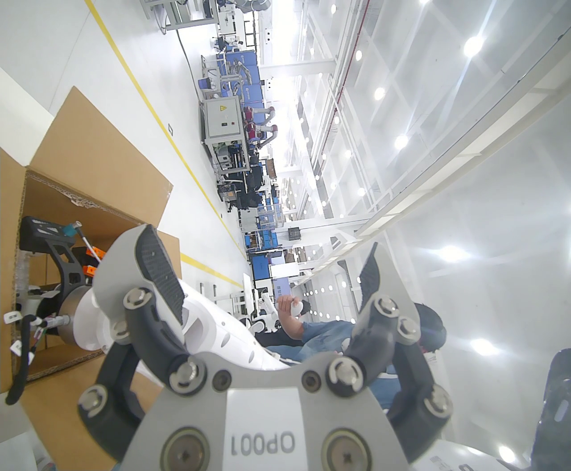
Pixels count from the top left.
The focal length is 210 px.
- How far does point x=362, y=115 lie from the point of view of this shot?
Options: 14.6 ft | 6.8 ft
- 14.6 ft
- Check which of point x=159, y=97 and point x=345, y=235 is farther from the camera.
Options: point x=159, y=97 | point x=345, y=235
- point x=345, y=235
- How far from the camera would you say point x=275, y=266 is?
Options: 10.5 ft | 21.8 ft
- 21.8 ft
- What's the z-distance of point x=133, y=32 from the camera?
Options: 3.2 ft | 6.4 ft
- 6.4 ft
